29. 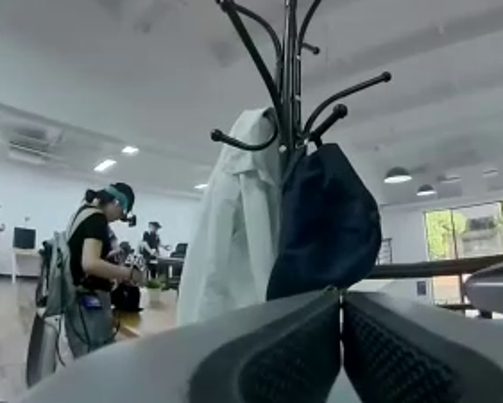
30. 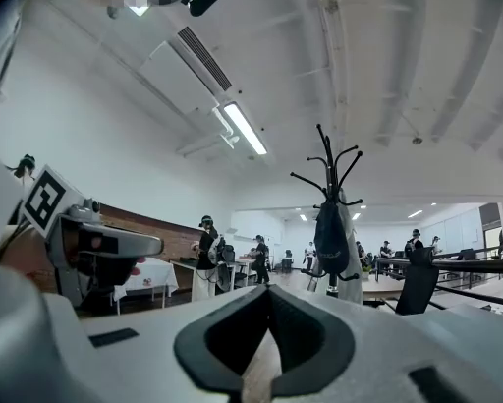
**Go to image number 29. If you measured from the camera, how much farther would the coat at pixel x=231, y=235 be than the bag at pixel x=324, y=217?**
224 mm

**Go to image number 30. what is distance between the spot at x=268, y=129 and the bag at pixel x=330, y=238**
2837 mm

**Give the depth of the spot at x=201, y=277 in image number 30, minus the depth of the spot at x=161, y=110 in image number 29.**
-1498 mm

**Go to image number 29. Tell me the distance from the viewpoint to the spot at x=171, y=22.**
2622 mm

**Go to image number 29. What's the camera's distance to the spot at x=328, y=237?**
343 mm

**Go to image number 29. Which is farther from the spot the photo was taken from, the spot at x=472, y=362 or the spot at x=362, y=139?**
the spot at x=362, y=139

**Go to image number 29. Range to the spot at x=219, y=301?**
566 mm

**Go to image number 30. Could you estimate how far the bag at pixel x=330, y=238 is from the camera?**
500 mm

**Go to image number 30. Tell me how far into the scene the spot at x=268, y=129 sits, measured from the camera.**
2842 mm

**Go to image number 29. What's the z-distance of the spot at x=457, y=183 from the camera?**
4807 mm

